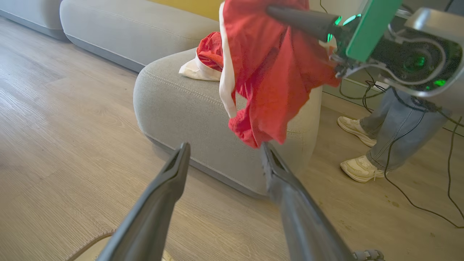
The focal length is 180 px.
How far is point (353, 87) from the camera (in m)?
1.493
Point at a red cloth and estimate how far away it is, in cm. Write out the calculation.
Location: (282, 66)
Edge pixels: (234, 74), (333, 68)
Apparent size = sqrt((333 - 234)**2 + (74 - 68)**2) = 99 px
Real size ~ 11.3 cm
Distance = focal length * real size / apparent size = 180 * 11.3 / 99 = 20.5 cm
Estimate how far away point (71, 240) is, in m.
0.452
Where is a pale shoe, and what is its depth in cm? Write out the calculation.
Location: (358, 168)
Edge pixels: (358, 157), (366, 182)
Apparent size = sqrt((366 - 358)**2 + (182 - 157)**2) = 26 px
Real size ~ 11.7 cm
Distance = focal length * real size / apparent size = 180 * 11.7 / 26 = 81.0 cm
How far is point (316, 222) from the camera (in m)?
0.058
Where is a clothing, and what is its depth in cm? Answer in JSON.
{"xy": [393, 119], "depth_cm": 71.4}
